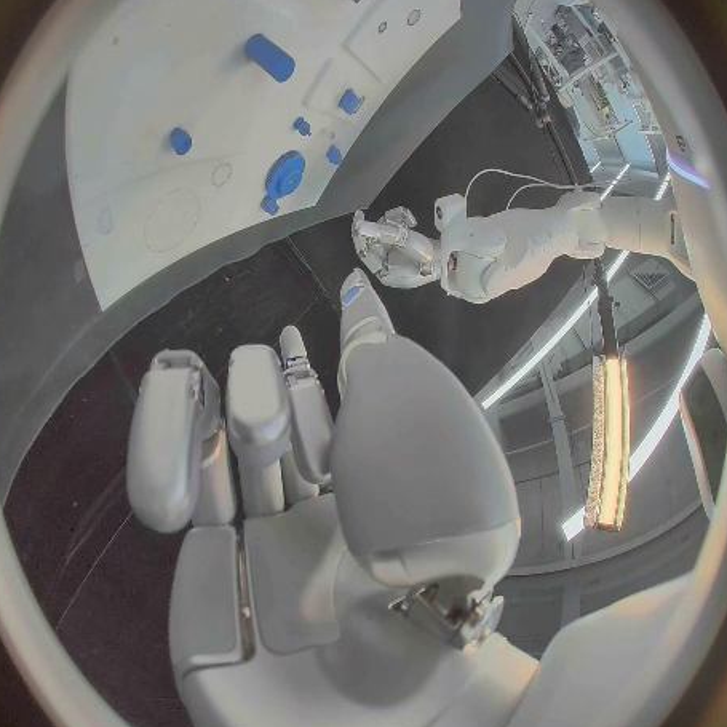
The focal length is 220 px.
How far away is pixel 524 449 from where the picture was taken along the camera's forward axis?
2141 mm

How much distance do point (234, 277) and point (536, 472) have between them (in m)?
3.229

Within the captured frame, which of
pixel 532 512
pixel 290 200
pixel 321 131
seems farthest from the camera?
pixel 532 512

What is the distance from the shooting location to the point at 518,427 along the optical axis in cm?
236.7

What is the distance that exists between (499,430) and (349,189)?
9.927 ft

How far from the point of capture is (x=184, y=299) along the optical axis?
56.2cm

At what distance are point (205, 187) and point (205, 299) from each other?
2.020 feet

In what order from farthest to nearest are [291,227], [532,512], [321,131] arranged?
[532,512], [291,227], [321,131]

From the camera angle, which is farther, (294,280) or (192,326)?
(294,280)

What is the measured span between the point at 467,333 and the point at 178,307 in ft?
4.303

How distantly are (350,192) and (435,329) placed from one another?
763 millimetres

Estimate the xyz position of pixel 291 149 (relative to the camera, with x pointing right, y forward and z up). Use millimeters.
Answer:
(-89, 211, 218)

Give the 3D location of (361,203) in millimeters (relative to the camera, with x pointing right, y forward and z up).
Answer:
(-2, 659, 439)

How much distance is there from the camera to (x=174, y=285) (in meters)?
0.206

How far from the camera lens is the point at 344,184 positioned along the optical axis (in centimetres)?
42.6

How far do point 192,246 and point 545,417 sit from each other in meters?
3.229

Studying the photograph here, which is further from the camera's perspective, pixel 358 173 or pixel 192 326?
pixel 192 326

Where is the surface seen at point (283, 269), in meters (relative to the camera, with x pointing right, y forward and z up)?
(-0.352, 0.877, 0.336)

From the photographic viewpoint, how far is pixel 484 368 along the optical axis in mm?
1162

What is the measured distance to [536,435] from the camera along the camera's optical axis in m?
2.110

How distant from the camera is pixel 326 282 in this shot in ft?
3.273

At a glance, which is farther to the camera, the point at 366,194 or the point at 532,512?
the point at 532,512

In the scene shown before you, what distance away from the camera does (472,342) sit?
1.114 meters
